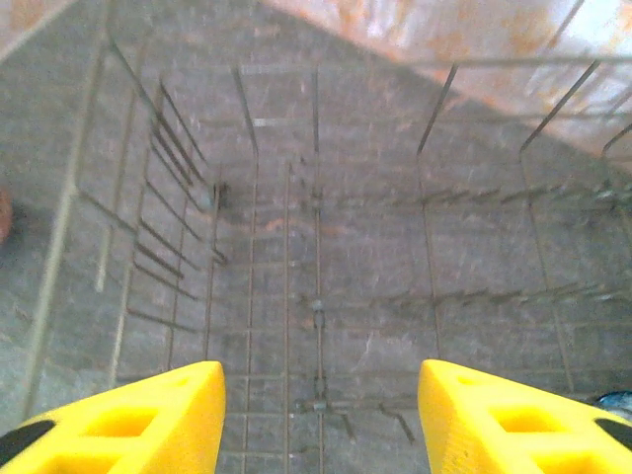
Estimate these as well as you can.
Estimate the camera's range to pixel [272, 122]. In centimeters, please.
47.4 cm
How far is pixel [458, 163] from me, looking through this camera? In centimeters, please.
45.1 cm
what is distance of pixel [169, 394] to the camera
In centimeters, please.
7.3 cm
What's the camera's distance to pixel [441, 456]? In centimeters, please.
7.9 cm
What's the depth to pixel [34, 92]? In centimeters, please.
49.6 cm
